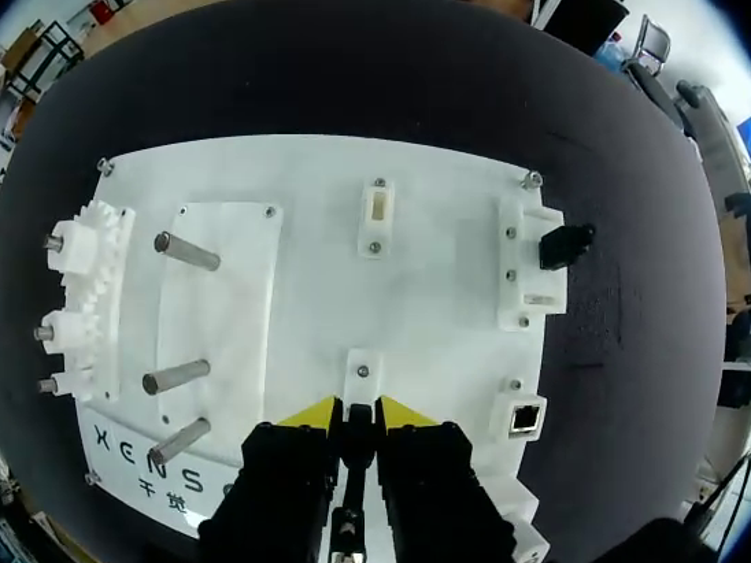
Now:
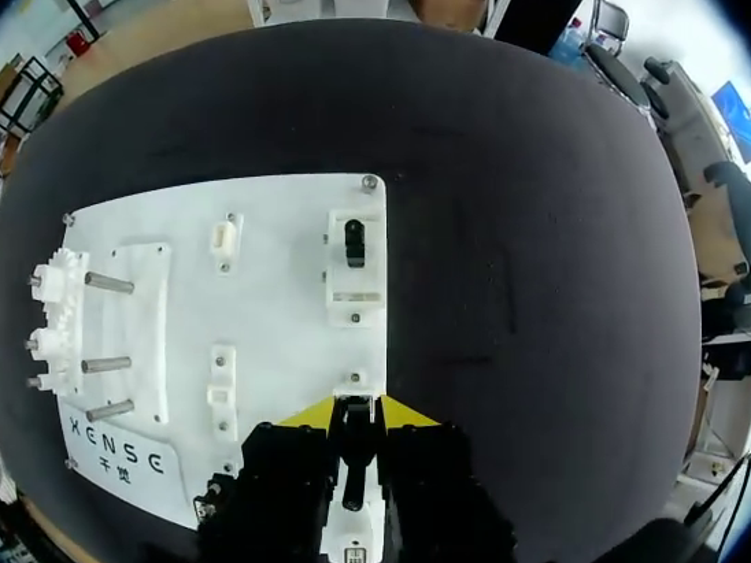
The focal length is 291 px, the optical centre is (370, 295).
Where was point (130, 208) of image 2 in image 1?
[209, 156]
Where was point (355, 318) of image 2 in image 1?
[523, 322]
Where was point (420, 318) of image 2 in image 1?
[562, 324]
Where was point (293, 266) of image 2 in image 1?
[460, 257]
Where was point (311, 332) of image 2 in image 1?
[477, 334]
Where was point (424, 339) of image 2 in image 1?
[563, 344]
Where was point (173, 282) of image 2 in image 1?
[287, 260]
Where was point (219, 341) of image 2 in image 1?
[364, 344]
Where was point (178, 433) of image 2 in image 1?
hidden
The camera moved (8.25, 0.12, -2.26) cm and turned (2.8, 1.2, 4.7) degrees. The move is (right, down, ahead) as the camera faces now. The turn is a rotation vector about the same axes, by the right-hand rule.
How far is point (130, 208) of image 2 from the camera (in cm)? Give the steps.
Match in image 1: (209, 156)
Lens distortion: too large to triangulate
Depth by eye ≈ 15.8 cm
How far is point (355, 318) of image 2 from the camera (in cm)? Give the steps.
Match in image 1: (523, 322)
Lens distortion: too large to triangulate
Depth by eye ≈ 15.5 cm
